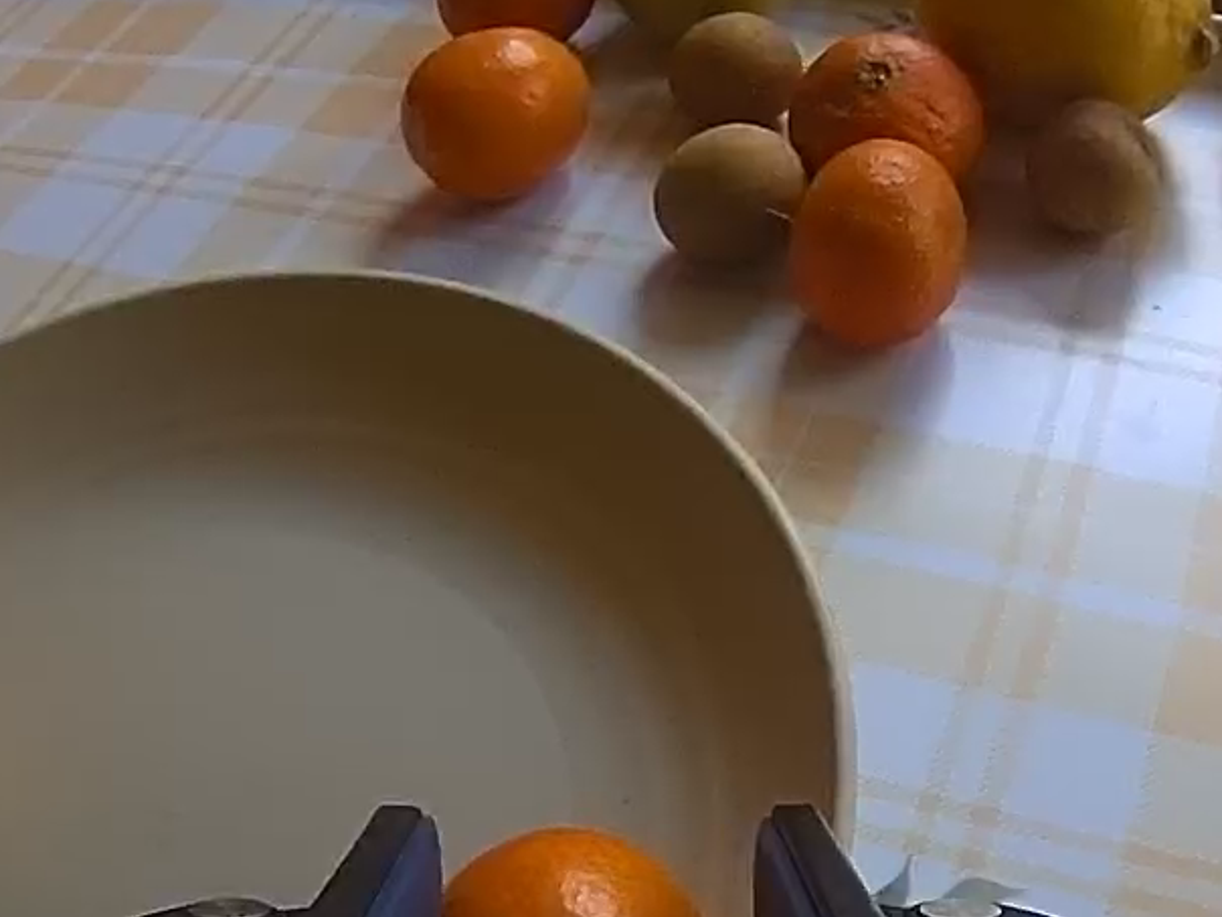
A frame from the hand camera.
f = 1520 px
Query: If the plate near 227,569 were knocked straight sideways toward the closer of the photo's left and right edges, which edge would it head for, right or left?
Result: Left.
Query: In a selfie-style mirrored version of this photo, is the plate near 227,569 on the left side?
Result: No.
